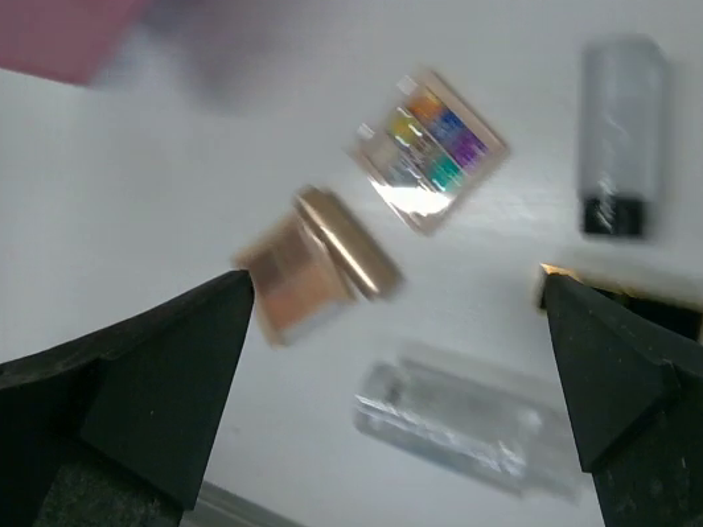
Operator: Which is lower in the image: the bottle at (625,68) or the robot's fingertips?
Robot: the robot's fingertips
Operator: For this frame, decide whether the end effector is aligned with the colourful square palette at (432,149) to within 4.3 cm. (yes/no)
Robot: no
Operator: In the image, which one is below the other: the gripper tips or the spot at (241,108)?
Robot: the gripper tips
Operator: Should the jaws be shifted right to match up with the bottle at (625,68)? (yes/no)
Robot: yes
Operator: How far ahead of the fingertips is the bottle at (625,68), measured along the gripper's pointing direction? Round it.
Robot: ~13 cm
